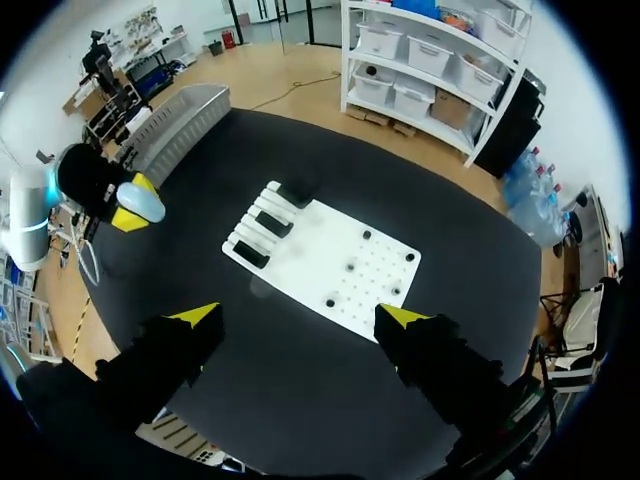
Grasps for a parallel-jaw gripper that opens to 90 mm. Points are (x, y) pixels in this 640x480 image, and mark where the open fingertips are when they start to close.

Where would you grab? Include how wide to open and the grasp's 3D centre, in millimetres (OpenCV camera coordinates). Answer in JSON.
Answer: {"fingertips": [[268, 239], [283, 217]], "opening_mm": 42, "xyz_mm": [-49, -8, 336]}

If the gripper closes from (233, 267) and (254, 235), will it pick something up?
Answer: Yes

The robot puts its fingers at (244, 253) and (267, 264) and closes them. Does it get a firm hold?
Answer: No

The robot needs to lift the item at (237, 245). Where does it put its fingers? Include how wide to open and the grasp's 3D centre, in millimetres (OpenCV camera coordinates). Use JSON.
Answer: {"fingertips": [[248, 270], [262, 247]], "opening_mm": 43, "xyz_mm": [-81, 40, 324]}

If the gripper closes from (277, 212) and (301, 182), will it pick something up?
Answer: Yes

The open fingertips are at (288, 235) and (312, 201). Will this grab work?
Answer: No

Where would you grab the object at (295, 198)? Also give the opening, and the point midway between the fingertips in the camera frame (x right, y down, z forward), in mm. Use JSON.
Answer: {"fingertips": [[287, 210], [304, 190]], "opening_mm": 46, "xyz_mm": [-18, -56, 352]}

